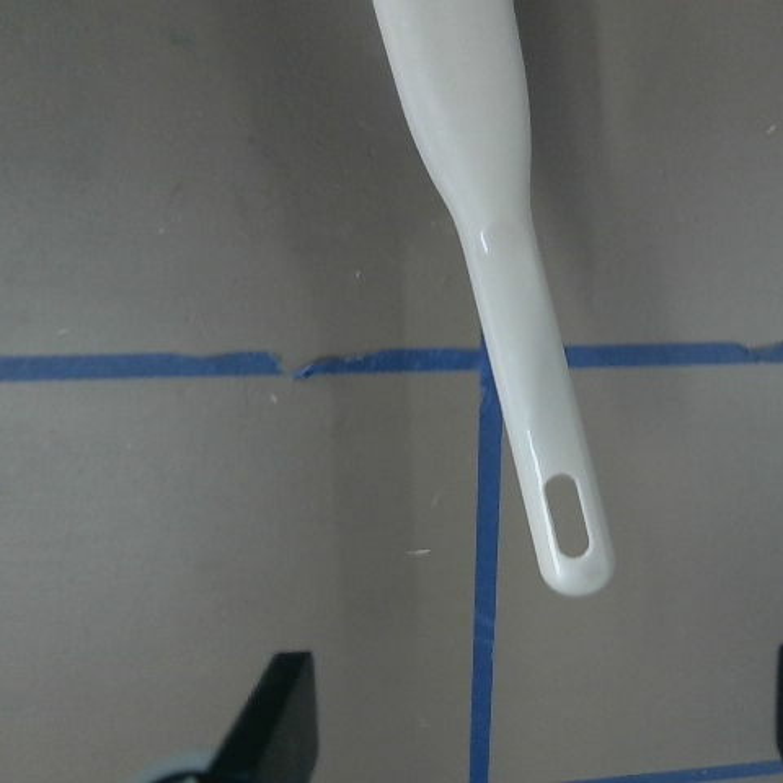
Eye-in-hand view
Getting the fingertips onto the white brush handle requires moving 0.8in left, 5.9in up and 2.7in forward.
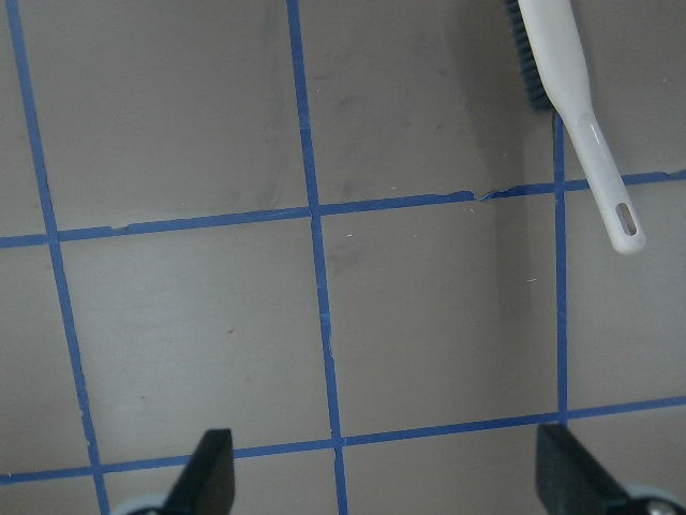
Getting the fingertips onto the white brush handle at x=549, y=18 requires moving 6.0in right, 9.0in up and 10.4in forward.
